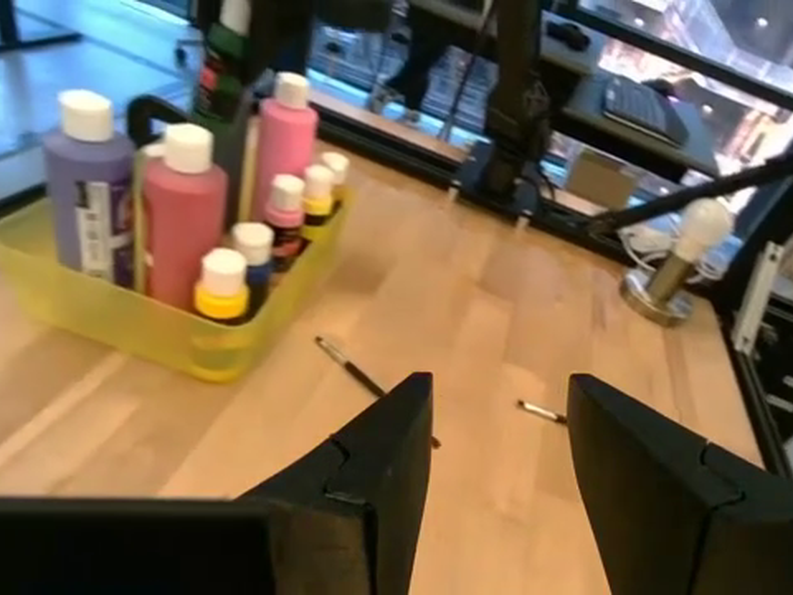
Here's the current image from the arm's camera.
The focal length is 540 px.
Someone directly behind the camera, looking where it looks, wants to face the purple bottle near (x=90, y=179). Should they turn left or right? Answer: left
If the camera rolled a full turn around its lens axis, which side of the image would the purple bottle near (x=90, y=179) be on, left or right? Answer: left
